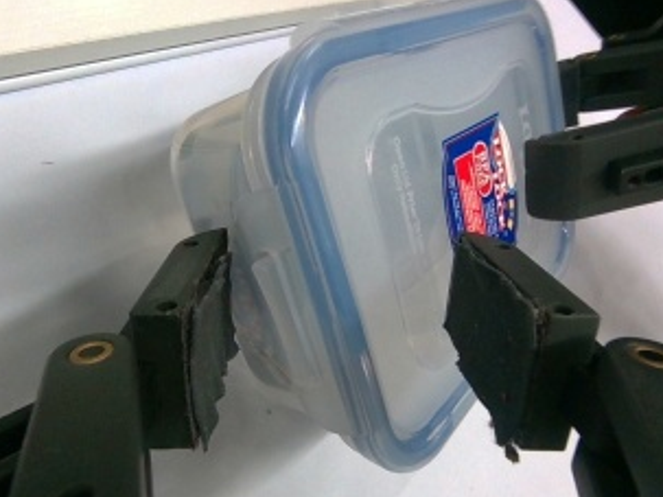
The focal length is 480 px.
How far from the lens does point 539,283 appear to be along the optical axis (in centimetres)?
7.8

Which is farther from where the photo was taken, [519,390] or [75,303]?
[75,303]

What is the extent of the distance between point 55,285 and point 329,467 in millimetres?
89

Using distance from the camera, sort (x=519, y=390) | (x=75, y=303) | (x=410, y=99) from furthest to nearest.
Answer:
1. (x=75, y=303)
2. (x=410, y=99)
3. (x=519, y=390)

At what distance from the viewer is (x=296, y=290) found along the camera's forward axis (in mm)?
83

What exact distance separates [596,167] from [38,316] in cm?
14.5

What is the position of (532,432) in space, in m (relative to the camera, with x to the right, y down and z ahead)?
(0.031, 0.029, 0.076)

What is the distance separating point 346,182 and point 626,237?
265 millimetres

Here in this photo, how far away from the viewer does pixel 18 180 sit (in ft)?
0.41

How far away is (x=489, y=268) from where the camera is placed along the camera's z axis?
0.277ft

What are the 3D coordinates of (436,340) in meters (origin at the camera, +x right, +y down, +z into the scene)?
(0.022, 0.020, 0.104)

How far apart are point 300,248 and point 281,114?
0.070 feet

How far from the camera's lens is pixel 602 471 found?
0.07m

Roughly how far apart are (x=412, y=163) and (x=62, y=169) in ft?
0.33

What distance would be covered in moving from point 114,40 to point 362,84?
101 mm

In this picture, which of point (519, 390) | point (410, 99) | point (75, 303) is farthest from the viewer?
point (75, 303)

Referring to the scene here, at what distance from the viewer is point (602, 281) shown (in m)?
0.25

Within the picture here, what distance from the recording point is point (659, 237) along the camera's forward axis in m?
0.31

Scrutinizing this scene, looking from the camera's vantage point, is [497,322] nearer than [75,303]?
Yes

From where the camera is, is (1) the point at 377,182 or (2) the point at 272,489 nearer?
(1) the point at 377,182

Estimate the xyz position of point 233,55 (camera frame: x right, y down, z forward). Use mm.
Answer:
(-39, -76, 187)

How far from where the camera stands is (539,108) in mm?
144

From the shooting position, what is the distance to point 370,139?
3.48 inches
